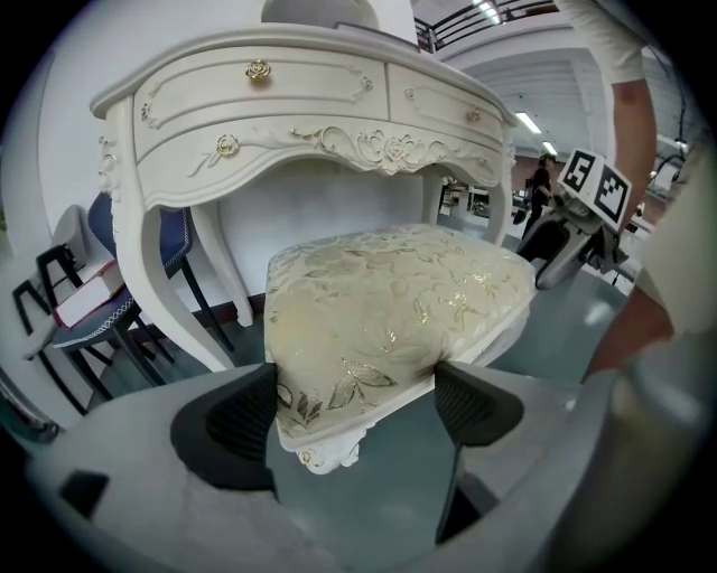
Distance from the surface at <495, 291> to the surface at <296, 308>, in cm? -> 14.1 cm.
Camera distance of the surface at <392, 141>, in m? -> 0.219 m.
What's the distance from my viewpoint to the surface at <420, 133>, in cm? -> 22.9 cm.
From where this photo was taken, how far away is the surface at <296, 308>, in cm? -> 10.0 cm.
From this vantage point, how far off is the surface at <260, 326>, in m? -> 0.614 m.
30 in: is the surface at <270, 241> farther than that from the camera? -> No.
